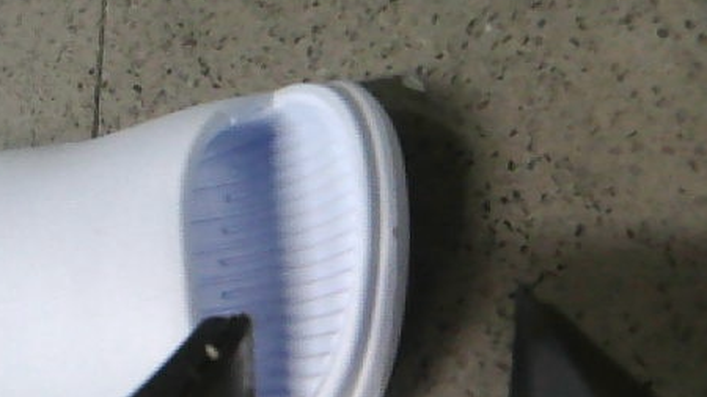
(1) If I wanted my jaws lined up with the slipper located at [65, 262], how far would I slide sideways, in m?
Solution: Probably 0.073 m left.
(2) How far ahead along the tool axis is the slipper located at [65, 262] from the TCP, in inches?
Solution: About 2.5 in, forward only.
